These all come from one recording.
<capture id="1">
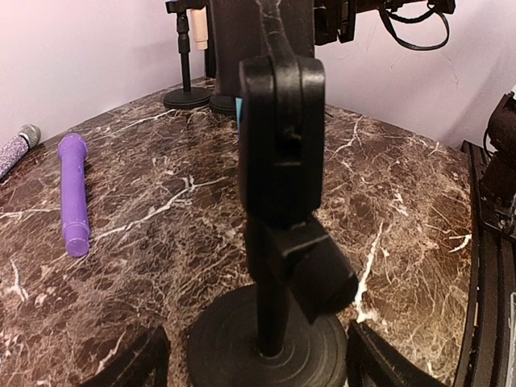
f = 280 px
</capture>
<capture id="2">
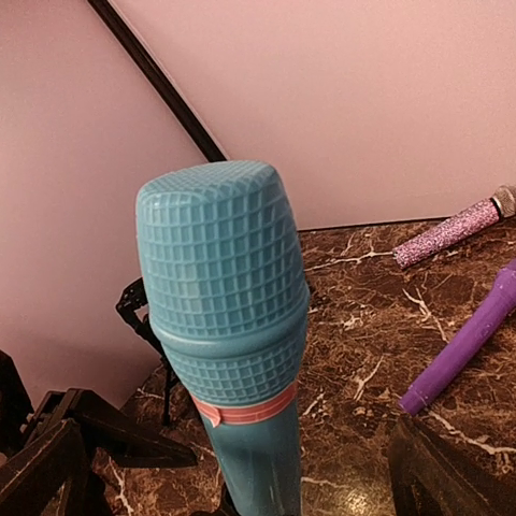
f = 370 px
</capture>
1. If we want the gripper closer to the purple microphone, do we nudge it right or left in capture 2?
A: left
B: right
B: right
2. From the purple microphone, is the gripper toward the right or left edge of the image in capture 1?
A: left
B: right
B: right
